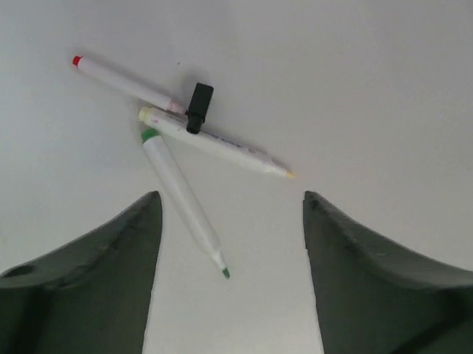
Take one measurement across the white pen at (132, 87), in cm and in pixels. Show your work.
Physical size ≈ 8.3 cm
Edges: (73, 59), (184, 112)
Size in the image = √((184 - 73)² + (112 - 59)²) = 123 px
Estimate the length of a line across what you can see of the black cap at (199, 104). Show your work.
Physical size ≈ 3.3 cm
Edges: (191, 132), (205, 85)
Size in the image = √((205 - 191)² + (132 - 85)²) = 49 px
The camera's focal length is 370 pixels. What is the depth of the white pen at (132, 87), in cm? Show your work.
Depth = focal length × physical size / size in the image = 370 × 8.3 / 123 = 25.0 cm
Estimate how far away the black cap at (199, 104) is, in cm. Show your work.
Depth = focal length × physical size / size in the image = 370 × 3.3 / 49 = 24.9 cm
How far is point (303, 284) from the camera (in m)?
0.25
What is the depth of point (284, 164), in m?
0.25
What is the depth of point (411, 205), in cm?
25.7
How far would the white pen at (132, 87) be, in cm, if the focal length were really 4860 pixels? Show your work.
Depth = focal length × physical size / size in the image = 4860 × 8.3 / 123 = 328.0 cm
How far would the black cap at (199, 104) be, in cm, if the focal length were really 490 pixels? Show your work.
Depth = focal length × physical size / size in the image = 490 × 3.3 / 49 = 33.0 cm
